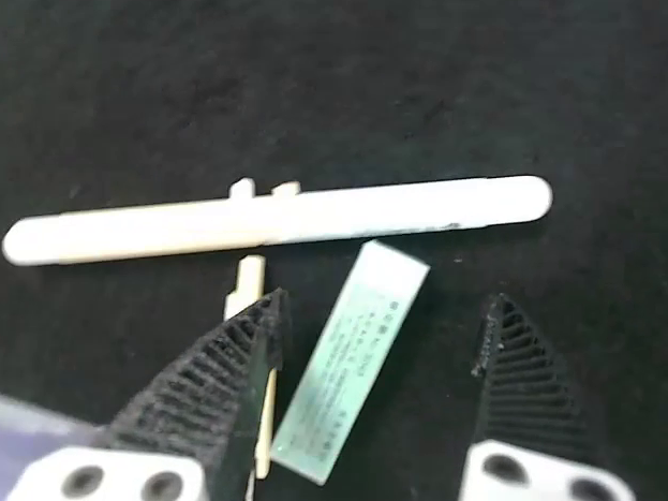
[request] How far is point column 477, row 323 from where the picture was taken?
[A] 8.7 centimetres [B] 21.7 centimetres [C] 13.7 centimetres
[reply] C
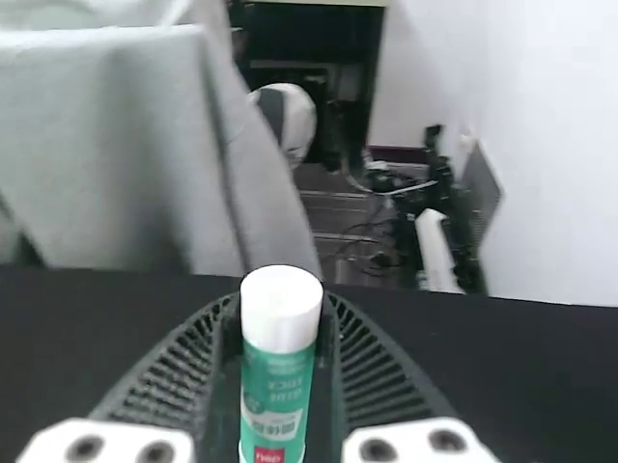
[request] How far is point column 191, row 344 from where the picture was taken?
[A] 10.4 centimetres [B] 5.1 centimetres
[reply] A
